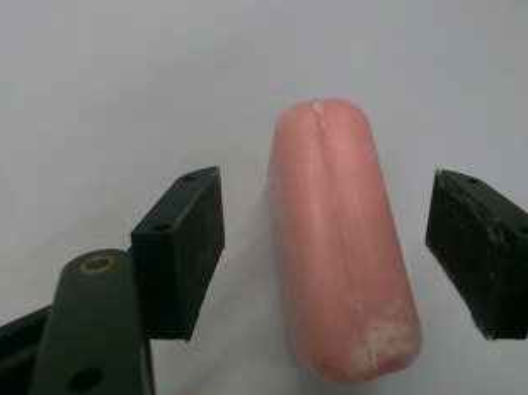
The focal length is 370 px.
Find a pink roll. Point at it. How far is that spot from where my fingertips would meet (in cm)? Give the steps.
Where the fingertips would meet: at (319, 188), depth ≈ 10.8 cm
Pink roll: at (355, 327), depth ≈ 8.8 cm
Ahead = object depth - fingertip depth = 8.8 - 10.8 = -2.0 cm
Right of the fingertips ≈ 0.8 cm
Down from the fingertips ≈ 3.4 cm
Total distance = √(ahead² + right² + down²) = √((-2.0)² + 0.8² + 3.4²) = 4.0 cm
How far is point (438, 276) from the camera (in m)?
0.151
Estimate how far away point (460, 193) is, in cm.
9.5
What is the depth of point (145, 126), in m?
0.157
